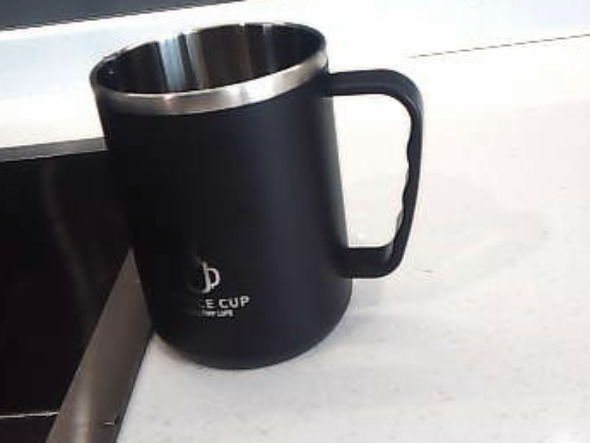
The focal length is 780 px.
What would you say the width of the mug is (centimetres)? Return JSON.
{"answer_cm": 10.6}

How far away from the viewer does the mug sit (centimetres)? Return JSON.
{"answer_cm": 25.1}

